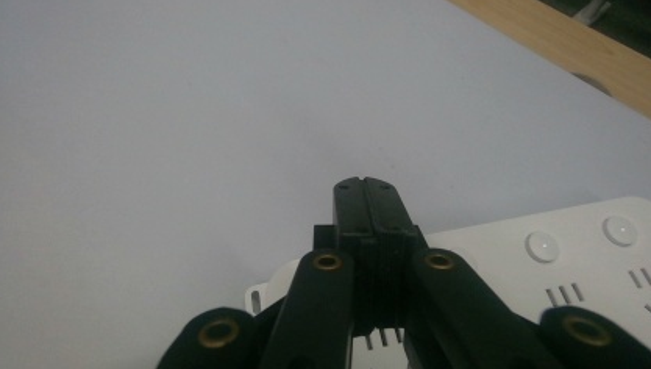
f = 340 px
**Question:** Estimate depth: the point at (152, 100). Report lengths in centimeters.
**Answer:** The point at (152, 100) sits about 23.3 centimeters away.

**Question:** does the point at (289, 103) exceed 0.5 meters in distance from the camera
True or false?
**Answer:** False

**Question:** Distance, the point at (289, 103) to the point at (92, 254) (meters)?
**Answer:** Around 0.148 meters, point to point.

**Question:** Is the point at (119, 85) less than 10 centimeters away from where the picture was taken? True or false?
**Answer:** False

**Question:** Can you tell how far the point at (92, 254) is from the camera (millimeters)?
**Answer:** Its depth is about 183 millimeters.

